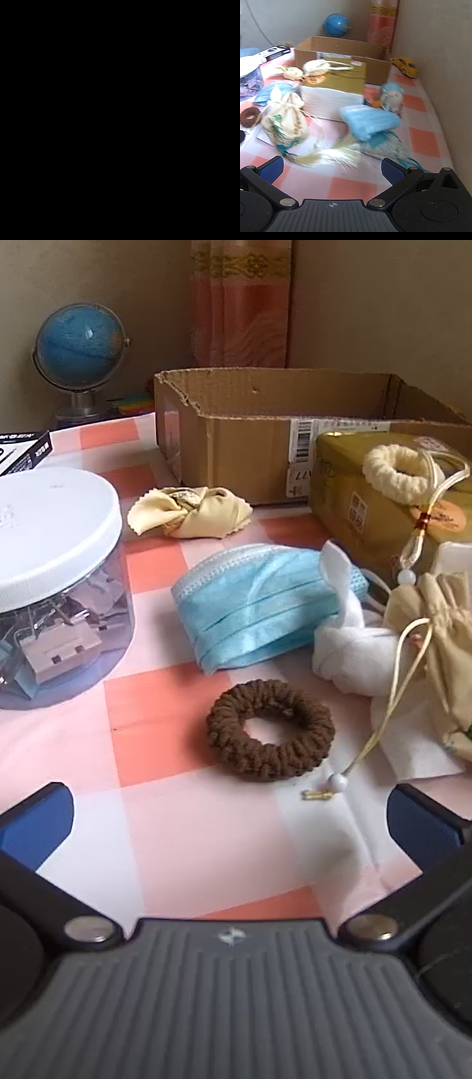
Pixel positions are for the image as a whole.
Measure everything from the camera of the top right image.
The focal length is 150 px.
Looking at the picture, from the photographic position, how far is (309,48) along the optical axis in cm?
40.6

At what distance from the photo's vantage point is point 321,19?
1.103m

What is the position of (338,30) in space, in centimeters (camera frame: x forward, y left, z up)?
(99.5, 10.9, 63.9)

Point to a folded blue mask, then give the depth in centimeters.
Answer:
(369, 122), 19.2 centimeters

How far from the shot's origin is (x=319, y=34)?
1.196 meters

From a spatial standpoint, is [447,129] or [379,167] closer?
[379,167]

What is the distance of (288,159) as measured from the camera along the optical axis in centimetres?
18.0

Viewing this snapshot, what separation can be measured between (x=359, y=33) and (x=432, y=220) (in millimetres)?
1371

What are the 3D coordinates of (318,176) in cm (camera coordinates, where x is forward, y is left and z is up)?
(17.1, 4.5, -7.3)

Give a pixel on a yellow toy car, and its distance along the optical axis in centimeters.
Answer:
[405,66], 42.5 centimeters

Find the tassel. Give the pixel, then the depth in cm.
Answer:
(330, 156), 19.4 cm

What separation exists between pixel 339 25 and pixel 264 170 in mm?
1134

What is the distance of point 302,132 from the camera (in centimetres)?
19.0

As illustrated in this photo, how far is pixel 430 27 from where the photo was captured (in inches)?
14.13

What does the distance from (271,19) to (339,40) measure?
1195 mm

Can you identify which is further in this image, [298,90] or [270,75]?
[270,75]

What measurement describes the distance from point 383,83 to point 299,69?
0.664 feet

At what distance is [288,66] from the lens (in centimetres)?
32.9

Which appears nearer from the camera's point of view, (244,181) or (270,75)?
(244,181)

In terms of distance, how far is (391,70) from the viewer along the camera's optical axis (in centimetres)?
44.4

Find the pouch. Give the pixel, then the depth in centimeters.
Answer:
(285,122), 17.9 centimeters
